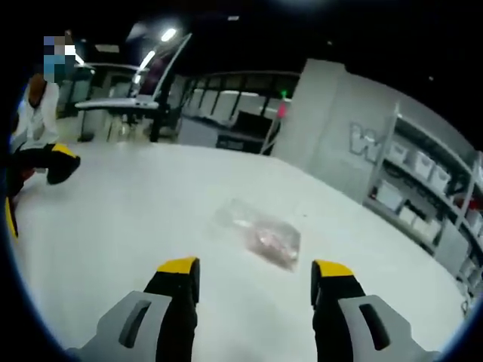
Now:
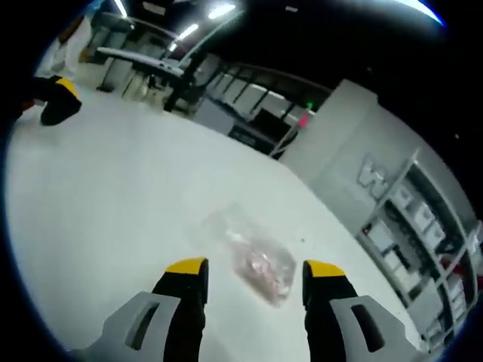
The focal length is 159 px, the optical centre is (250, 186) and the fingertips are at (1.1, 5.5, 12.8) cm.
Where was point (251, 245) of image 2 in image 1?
[257, 225]
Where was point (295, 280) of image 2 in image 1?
[301, 247]
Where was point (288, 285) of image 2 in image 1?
[296, 250]
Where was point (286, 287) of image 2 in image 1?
[294, 252]
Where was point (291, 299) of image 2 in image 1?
[302, 262]
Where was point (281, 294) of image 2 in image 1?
[291, 258]
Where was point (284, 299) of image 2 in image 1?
[295, 262]
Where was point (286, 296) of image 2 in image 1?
[296, 260]
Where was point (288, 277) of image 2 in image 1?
[295, 244]
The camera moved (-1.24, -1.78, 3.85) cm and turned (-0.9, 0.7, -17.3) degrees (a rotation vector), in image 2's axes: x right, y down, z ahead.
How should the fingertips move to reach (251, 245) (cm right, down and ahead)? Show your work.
In image 1: (257, 225)
Lens distortion: small
Without the rotation = (257, 225) rotated by (0.9, -0.7, 17.3) degrees = (244, 222)
Shift in y = 222 - 245 = -23 px
Pixels from centre = 222 - 186 = 36 px
Depth = (focal length * move down - pixels from centre * move ahead) / shift = (159 * (-1.78) - 36 * 3.85) / (-23) = (-283.02 - 138.6) / (-23) = -421.62 / (-23) = 18.3 cm
Right of the camera ~ 0.1 cm
Down from the camera ~ 7.1 cm
From the fingertips = (right, down, depth) - fingertips = (0.1, 7.1, 18.3) - (1.1, 5.5, 12.8) = (-1.0, 1.6, 5.5) cm
Is that point where the fingertips would close? no
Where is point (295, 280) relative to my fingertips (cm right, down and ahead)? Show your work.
In image 1: (301, 247)
Lens distortion: too large to triangulate
Depth ~ 16.8 cm
Right of the camera ~ 5.6 cm
Down from the camera ~ 11.8 cm
From the fingertips = (right, down, depth) - fingertips = (5.6, 11.8, 16.8) - (1.1, 5.5, 12.8) = (4.5, 6.3, 4.0) cm
Is that point where the fingertips would close? no
